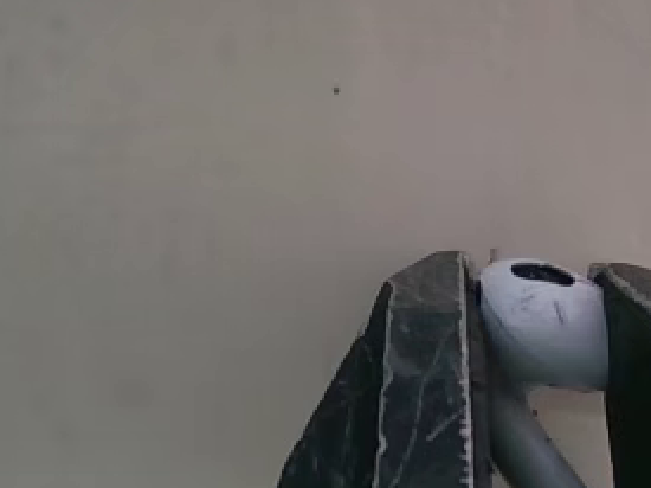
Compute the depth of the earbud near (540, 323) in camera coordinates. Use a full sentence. The image puts the earbud near (540, 323) at a depth of 9cm.
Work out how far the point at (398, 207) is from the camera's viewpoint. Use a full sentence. Relative to the camera, the point at (398, 207) sits at a depth of 10cm.
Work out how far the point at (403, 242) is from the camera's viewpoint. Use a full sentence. As far as I can tell, the point at (403, 242) is 10cm from the camera.
